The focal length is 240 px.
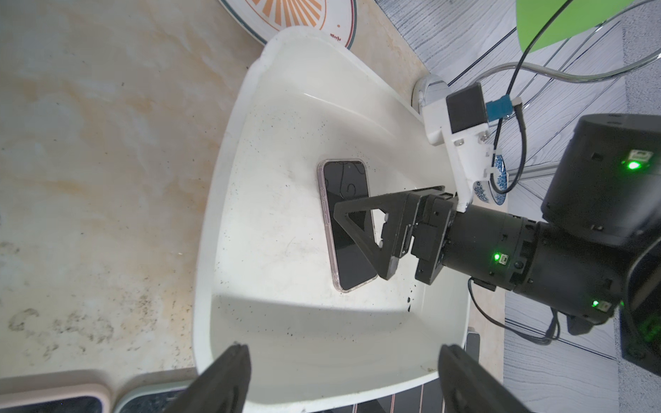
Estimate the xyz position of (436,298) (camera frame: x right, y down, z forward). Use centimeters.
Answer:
(16.6, 13.5, 36.1)

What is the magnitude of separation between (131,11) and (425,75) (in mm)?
439

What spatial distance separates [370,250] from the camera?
0.187 meters

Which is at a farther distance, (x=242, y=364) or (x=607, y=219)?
(x=607, y=219)

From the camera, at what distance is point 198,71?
21.2cm

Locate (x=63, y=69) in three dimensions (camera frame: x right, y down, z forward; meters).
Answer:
(-0.172, -0.082, 0.162)

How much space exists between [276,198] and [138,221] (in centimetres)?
11.0

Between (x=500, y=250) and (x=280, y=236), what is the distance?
0.615ft

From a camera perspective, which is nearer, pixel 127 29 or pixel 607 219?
pixel 607 219

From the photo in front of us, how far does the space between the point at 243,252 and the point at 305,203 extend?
0.083 metres

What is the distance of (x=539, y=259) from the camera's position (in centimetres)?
15.0

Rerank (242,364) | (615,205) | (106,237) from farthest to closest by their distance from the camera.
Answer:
(106,237) → (615,205) → (242,364)

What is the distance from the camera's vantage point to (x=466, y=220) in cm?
17.7

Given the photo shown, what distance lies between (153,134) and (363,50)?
292 mm

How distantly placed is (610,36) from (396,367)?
61.8cm

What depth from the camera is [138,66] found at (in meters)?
0.186

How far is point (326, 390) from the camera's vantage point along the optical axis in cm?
19.2

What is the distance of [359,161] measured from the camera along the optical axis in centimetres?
31.4

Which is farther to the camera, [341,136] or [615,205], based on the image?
[341,136]

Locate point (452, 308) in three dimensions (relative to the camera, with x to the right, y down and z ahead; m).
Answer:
(0.178, 0.141, 0.338)

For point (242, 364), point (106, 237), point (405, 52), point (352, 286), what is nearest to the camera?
point (242, 364)

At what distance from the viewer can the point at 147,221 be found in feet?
0.590

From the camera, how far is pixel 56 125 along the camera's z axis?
6.21 inches
